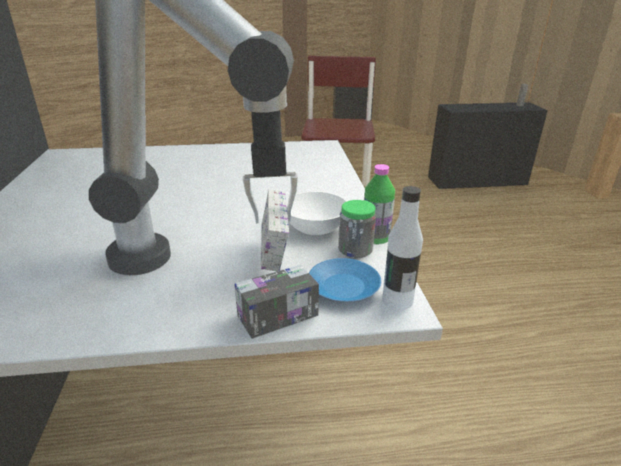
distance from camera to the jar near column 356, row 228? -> 96.0 centimeters
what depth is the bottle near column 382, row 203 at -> 100.3 centimeters
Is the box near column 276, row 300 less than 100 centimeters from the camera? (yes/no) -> yes
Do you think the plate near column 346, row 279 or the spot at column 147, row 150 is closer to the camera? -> the plate near column 346, row 279
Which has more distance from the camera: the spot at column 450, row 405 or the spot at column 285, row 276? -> the spot at column 450, row 405
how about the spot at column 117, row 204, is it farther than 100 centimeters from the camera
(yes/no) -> no
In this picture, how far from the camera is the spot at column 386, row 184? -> 99.7 centimeters
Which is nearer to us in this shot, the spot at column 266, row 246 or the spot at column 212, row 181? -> the spot at column 266, row 246
